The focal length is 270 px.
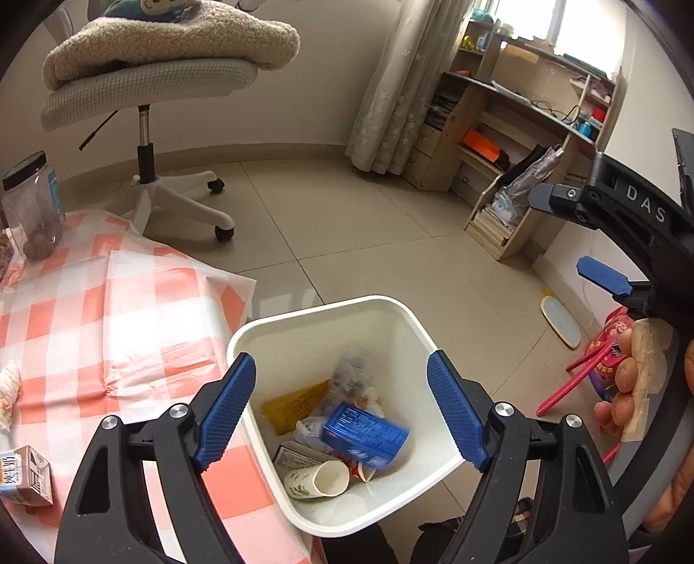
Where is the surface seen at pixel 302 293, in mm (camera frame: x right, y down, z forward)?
(-100, 17, 679)

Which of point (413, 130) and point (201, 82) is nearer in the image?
point (201, 82)

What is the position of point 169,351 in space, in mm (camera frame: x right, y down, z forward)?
(-171, 64, 221)

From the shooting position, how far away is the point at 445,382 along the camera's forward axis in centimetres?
9.1

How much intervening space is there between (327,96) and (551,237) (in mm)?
1396

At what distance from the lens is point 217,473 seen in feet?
0.526

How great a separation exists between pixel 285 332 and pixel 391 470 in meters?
0.283

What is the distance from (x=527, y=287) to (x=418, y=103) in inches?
40.62

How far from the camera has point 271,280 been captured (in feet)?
2.229

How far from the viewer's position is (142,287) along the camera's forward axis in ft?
0.841

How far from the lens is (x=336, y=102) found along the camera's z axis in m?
1.159

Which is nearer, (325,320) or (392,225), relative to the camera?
(325,320)

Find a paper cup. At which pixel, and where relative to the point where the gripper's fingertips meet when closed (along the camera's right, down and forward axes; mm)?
(319, 480), offset (-33, 245, 184)

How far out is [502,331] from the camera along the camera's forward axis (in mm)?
769

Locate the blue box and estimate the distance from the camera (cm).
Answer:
(367, 435), 31.4 cm

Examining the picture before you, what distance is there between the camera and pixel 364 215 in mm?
1032

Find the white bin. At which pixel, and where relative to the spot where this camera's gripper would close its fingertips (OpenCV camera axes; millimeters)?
[403,313], offset (79, -2, 204)

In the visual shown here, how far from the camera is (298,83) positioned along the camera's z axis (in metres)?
0.997

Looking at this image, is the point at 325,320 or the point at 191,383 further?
the point at 325,320

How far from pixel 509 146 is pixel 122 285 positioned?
5.501 feet
